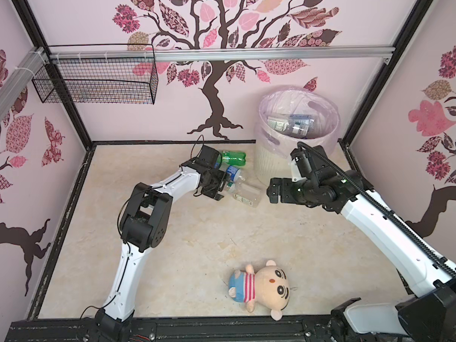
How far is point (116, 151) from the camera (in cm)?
121.3
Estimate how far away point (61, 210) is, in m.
1.059
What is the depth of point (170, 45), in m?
0.939
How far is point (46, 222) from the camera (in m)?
0.956
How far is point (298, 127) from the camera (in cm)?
97.7
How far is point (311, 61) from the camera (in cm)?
99.6
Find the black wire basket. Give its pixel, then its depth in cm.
(91, 72), 95.1 cm
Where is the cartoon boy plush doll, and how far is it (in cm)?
(268, 288), 76.3 cm
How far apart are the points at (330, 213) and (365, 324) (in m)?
0.457
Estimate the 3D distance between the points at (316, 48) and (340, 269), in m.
0.751
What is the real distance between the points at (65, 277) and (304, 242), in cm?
79.0
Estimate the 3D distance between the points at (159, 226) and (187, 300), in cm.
33.6
